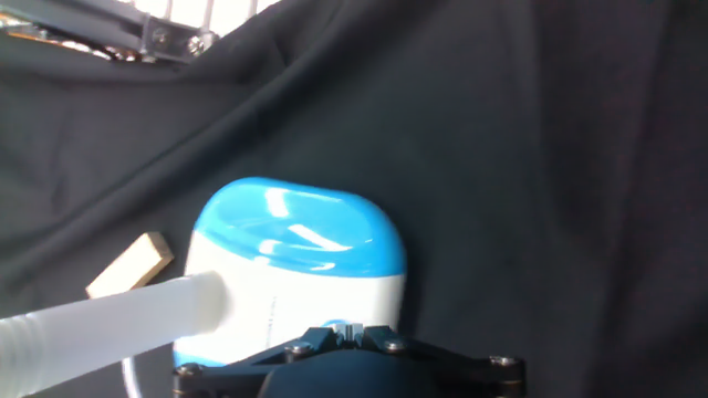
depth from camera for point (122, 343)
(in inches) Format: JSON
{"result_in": 10.3}
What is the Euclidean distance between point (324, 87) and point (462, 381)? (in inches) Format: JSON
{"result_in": 9.4}
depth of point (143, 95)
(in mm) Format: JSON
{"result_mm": 386}
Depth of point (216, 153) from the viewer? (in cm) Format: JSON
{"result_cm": 35.7}
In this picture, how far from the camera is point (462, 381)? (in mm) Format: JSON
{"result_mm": 125}
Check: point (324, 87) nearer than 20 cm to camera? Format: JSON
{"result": false}
